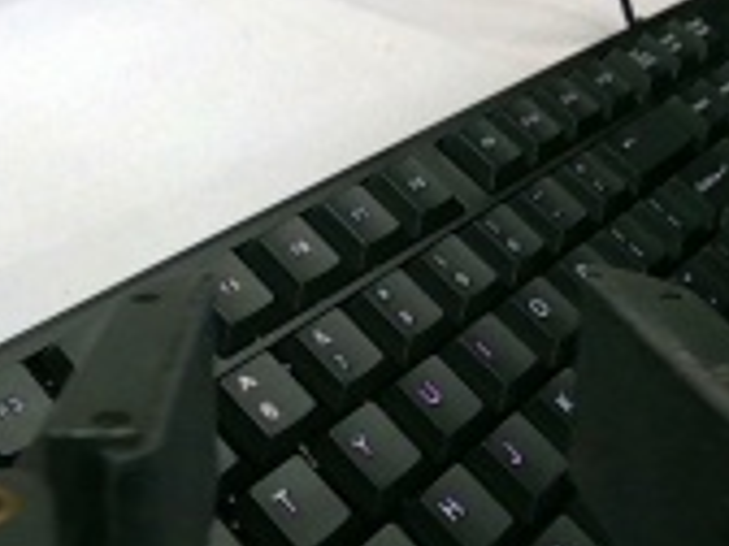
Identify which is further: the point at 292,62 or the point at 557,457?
the point at 292,62

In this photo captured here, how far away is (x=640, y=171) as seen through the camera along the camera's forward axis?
24.7 cm

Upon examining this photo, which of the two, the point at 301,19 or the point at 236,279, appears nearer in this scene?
the point at 236,279

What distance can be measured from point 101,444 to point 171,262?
114 mm

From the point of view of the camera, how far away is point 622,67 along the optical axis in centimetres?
27.8

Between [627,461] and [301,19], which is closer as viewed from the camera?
[627,461]

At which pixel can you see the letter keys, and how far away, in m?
(457, 509), 0.165 m

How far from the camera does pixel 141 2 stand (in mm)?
267

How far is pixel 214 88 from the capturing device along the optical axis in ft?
0.828

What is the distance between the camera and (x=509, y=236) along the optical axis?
214 mm

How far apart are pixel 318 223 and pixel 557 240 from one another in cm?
5.9

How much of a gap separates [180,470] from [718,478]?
4.5 centimetres

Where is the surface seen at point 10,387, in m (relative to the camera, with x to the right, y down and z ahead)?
(-0.058, 0.019, 0.152)

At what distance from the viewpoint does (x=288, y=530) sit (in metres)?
0.152

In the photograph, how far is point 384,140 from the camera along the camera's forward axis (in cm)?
25.9

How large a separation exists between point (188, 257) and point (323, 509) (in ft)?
0.189

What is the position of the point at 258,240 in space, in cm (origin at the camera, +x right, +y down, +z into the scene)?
(-2.2, -0.7, 19.0)

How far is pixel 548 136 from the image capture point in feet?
0.796
